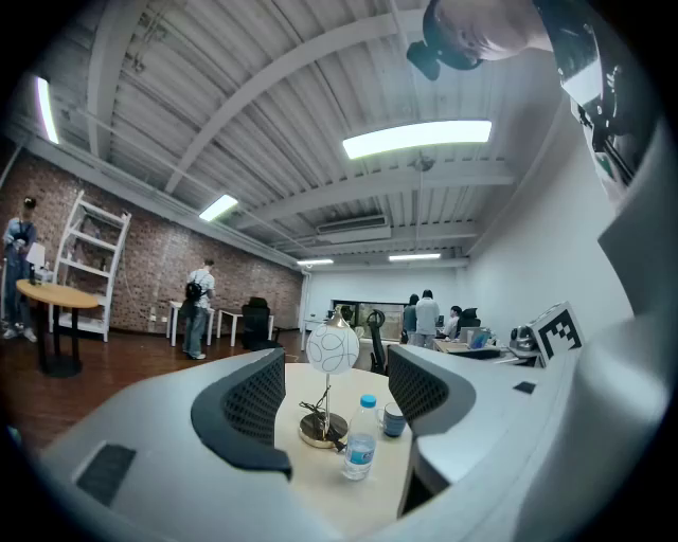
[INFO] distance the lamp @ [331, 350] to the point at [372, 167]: 8.1 ft
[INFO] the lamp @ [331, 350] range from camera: 1.1 ft
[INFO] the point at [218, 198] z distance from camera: 6.4 ft
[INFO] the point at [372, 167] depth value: 6.9 ft
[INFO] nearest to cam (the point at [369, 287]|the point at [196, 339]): the point at [196, 339]
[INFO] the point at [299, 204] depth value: 8.9 ft
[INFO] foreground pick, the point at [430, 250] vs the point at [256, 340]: the point at [256, 340]
